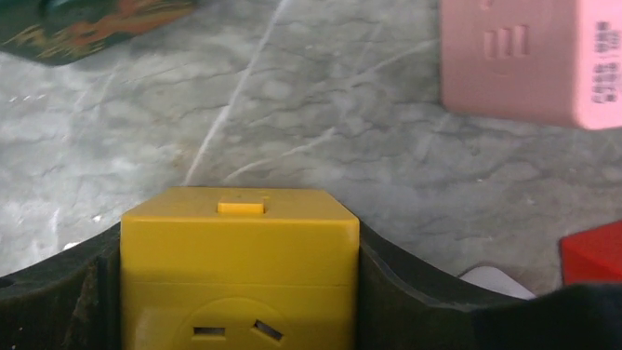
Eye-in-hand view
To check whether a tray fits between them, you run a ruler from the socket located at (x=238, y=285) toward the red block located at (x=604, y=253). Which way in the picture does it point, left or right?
right

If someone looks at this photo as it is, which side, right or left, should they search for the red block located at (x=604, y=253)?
right

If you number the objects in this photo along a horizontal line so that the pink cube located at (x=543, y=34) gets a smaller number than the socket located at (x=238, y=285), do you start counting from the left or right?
right

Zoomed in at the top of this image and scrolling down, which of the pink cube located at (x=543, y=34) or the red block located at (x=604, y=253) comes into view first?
the pink cube

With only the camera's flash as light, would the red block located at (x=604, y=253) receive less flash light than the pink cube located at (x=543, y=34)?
yes

